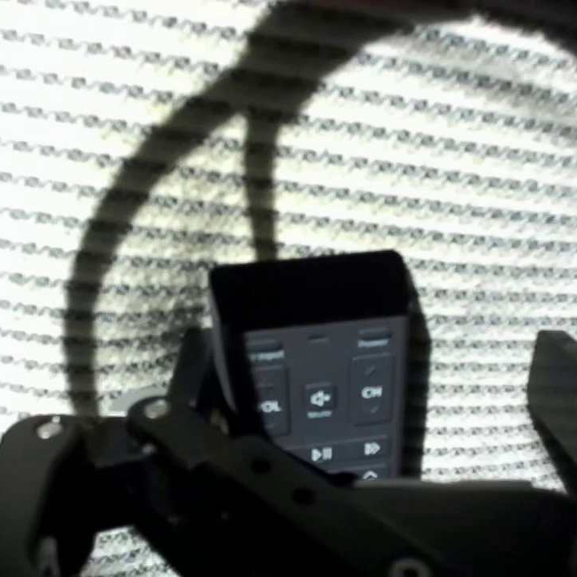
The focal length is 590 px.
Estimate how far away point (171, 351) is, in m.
0.152
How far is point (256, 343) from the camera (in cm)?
13.9
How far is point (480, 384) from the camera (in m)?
0.173
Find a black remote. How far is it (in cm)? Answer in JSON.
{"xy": [309, 313], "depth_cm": 14.0}
